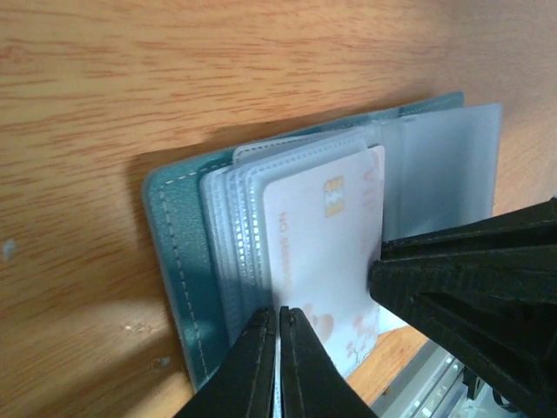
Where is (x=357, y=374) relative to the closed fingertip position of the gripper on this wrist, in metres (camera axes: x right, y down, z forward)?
(0.039, 0.048, 0.069)

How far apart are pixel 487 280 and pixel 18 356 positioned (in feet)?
0.39

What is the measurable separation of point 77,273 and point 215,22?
0.06 metres

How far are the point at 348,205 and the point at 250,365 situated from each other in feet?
0.19

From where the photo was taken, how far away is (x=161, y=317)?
0.08m

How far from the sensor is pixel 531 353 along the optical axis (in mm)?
111

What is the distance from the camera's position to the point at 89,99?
0.06 metres

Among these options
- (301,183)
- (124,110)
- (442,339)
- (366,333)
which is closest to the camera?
(124,110)

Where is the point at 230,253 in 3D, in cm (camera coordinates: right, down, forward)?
(-1.1, 1.2, 8.5)

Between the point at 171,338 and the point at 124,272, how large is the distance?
2.4 centimetres

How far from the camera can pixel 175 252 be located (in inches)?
3.08

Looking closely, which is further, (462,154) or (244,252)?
(462,154)

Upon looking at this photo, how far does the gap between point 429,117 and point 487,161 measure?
0.06m

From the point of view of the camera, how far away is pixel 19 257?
62 millimetres

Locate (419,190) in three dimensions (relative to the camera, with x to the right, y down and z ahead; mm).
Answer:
(58, -7, 138)

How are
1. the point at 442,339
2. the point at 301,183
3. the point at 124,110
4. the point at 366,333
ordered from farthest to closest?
1. the point at 366,333
2. the point at 442,339
3. the point at 301,183
4. the point at 124,110

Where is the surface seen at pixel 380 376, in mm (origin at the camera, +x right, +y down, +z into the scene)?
(57, 93, 185)

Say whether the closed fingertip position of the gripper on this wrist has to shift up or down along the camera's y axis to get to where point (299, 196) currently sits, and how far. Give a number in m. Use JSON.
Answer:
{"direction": "up", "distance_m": 0.036}

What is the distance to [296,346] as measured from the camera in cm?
7.1

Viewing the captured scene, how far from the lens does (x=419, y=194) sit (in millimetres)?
138

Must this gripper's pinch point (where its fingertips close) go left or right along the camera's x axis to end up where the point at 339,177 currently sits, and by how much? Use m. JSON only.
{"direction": "right", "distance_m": 0.018}

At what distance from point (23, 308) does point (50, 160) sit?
0.03 meters

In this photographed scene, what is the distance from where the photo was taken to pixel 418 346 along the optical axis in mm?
215

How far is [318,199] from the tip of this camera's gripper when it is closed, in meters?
0.04

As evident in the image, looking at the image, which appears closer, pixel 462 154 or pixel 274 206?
pixel 274 206

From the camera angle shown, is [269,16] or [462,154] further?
[462,154]

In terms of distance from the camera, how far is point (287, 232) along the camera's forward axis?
90 mm
